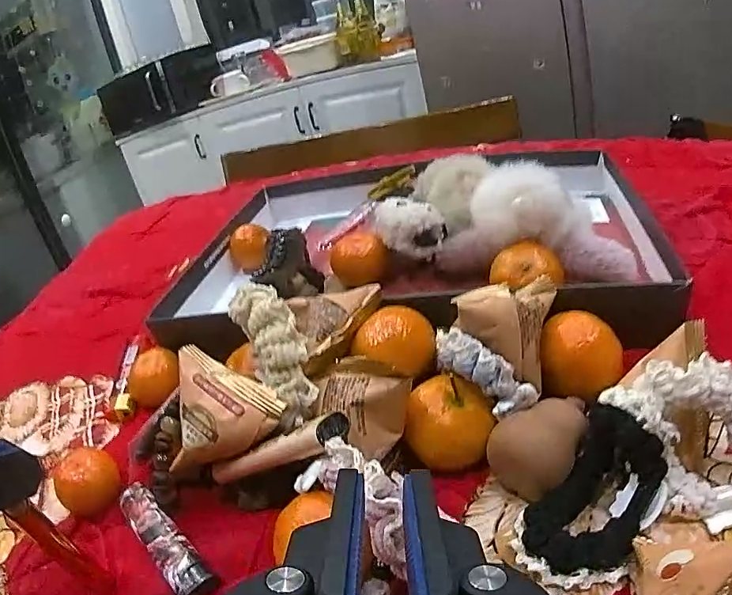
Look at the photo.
From the lens, the spot at pixel (x=424, y=217) is about 27.1 cm away.
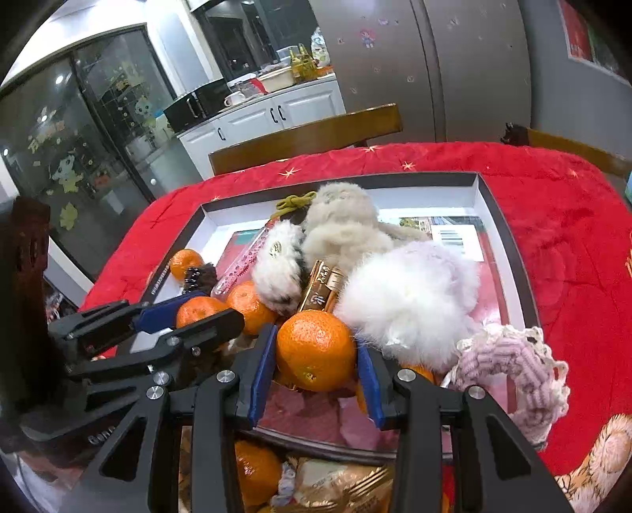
From the lens, the spot at pixel (x=291, y=283) is about 14.0 cm away.
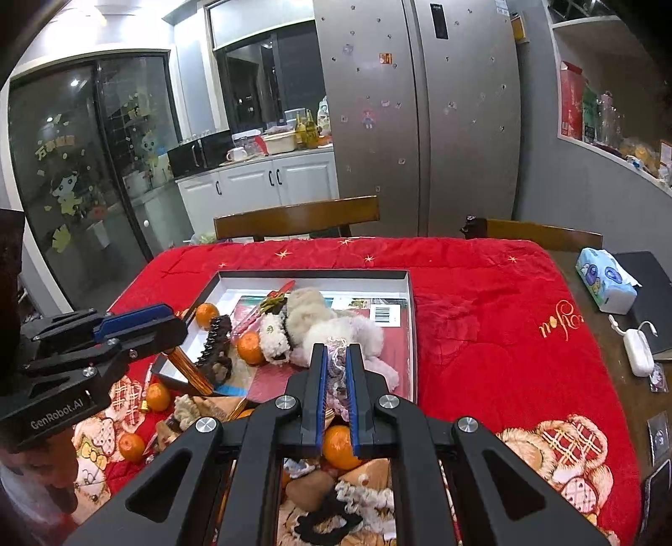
From the lens, the spot at pixel (x=155, y=136) is about 143.8 cm away.
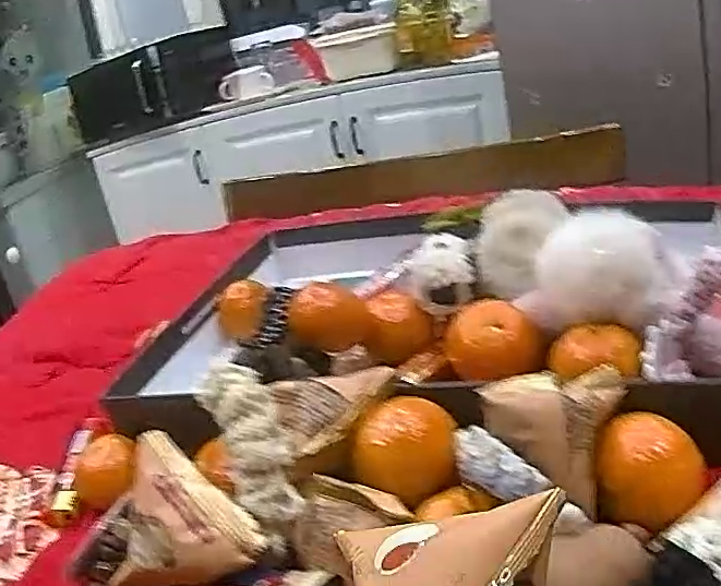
From the lens, the spot at pixel (x=134, y=429) is about 31.0 cm away.
